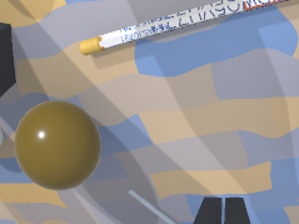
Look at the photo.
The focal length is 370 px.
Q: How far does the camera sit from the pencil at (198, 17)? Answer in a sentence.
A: The range from the camera to the pencil at (198, 17) is 16.5 centimeters.
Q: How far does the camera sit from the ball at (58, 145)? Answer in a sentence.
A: The range from the camera to the ball at (58, 145) is 18.3 centimeters.
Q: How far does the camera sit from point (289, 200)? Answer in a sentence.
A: The range from the camera to point (289, 200) is 22.7 centimeters.
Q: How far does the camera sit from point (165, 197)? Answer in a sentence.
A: The range from the camera to point (165, 197) is 24.8 centimeters.
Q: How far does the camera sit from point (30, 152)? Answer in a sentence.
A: The range from the camera to point (30, 152) is 18.4 centimeters.
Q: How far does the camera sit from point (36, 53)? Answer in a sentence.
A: The range from the camera to point (36, 53) is 20.8 centimeters.
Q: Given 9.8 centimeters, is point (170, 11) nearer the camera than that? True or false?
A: false
